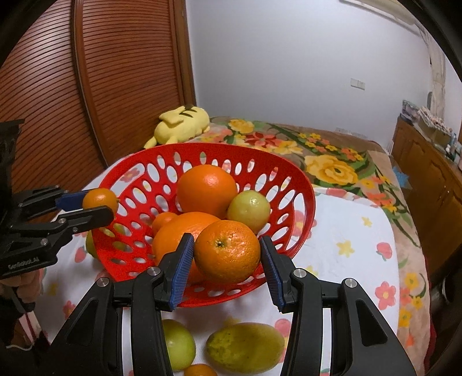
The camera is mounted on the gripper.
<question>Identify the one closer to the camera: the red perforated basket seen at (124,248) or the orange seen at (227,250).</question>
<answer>orange</answer>
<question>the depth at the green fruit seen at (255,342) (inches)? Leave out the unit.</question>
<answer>3.9</answer>
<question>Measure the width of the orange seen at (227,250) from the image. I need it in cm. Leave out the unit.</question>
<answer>4.2</answer>
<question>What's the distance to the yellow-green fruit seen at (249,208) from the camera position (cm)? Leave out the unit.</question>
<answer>19.1</answer>
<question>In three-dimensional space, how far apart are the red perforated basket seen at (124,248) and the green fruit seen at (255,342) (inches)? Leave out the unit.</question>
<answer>6.7</answer>
